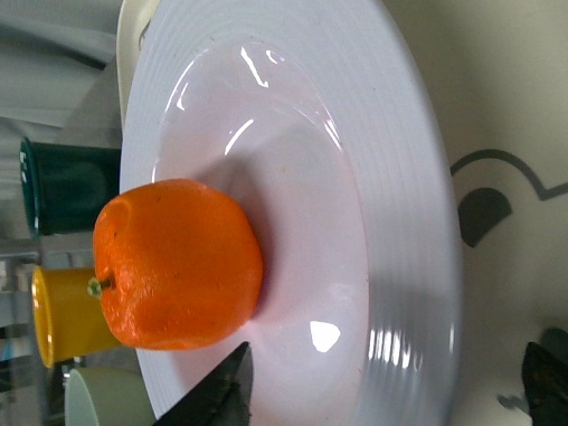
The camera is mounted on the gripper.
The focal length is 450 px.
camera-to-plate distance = 0.101 meters
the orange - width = 0.064 meters
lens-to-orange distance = 0.161 meters
